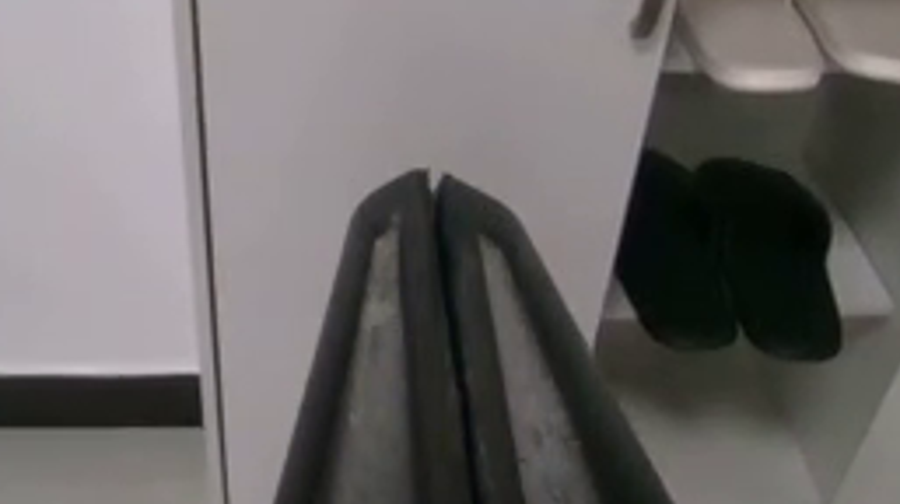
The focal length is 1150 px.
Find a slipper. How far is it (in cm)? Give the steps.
Pixel: (768, 215)
Edges: (725, 274), (828, 240)
Span in pixels = sqrt((828 - 725)^2 + (274 - 240)^2) = 108 px
Real span: about 8.0 cm
Depth = focal length * real span / span in pixels = 1150 * 8.0 / 108 = 85.2 cm
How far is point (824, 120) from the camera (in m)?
0.90
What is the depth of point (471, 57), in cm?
55.8
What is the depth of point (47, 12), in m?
0.82
